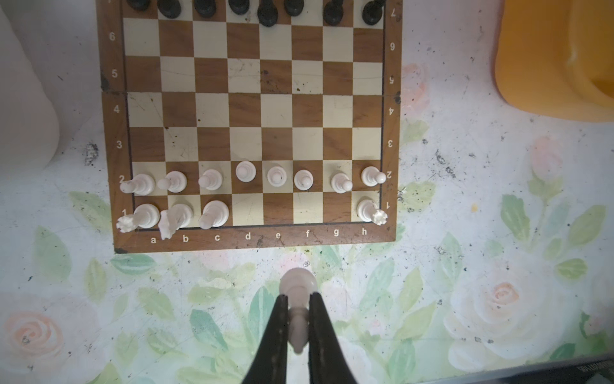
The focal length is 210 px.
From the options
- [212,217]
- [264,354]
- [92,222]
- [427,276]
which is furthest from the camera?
[427,276]

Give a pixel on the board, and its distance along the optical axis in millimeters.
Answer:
(114, 109), 167 millimeters

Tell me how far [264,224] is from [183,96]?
0.115 metres

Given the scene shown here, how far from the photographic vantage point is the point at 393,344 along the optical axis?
22.1 cm

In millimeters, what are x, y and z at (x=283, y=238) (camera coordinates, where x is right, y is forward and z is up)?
(-14, 186, -43)

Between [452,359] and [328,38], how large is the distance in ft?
1.048

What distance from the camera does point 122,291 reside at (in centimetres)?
19.4

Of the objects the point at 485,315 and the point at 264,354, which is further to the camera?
the point at 485,315

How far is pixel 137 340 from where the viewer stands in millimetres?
199

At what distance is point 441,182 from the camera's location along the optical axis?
0.692 ft

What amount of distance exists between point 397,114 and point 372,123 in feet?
0.074

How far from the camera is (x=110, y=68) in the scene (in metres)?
0.165

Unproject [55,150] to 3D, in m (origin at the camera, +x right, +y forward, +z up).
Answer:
(-0.198, 0.175, 0.025)

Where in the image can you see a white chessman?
(297, 288)

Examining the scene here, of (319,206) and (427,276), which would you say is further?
(427,276)

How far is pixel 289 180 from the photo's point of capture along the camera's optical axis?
7.18 inches

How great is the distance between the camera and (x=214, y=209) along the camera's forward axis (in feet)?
0.558

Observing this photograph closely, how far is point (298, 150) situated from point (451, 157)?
0.496 feet

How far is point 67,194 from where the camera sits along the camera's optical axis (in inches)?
7.25
